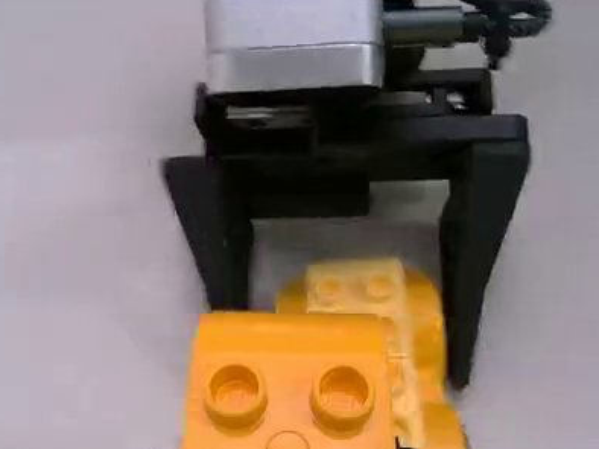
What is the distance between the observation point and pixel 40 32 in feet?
1.347

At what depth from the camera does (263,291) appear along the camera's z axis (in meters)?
0.245

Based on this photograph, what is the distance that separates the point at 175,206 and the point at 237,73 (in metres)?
0.070

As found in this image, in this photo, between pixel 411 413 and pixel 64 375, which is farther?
pixel 64 375

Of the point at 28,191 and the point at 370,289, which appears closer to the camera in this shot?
the point at 370,289

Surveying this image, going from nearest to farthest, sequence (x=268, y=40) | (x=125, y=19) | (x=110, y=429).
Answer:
(x=268, y=40), (x=110, y=429), (x=125, y=19)

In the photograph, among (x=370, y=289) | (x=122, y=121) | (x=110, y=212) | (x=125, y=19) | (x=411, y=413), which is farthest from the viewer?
(x=125, y=19)

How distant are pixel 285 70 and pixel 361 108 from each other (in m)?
0.062

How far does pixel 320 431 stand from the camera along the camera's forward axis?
0.293 feet

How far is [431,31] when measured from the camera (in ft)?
0.481

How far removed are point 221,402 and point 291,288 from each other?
0.379ft

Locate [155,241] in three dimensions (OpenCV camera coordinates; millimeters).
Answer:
(-66, 8, 270)

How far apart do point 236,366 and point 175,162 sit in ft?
0.387

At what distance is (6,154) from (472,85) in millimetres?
252

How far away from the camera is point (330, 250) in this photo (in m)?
0.255

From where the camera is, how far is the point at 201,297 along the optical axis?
24.7 centimetres

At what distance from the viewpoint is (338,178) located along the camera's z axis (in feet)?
0.755

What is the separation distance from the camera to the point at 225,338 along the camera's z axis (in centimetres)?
9.9

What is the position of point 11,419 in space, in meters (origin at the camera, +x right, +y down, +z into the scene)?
(-0.110, 0.074, 0.218)

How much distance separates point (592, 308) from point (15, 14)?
16.47 inches

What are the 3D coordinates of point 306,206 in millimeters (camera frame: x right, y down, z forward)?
(3, -7, 245)

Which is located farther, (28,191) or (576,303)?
(28,191)

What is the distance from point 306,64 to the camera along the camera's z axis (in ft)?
0.452
